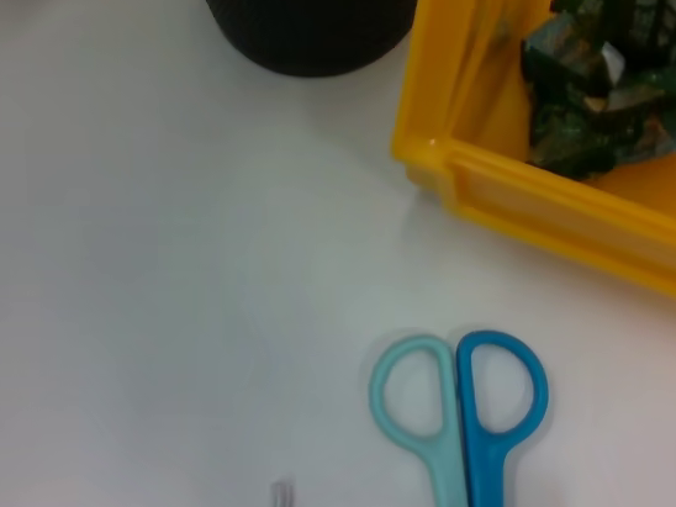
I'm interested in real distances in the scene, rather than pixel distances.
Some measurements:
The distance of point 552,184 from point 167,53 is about 15.2 cm.
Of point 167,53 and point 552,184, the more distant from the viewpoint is point 167,53.
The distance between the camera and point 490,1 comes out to 17.6 cm.
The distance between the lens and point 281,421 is 23.1 cm.
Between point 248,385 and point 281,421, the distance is 1.5 cm.
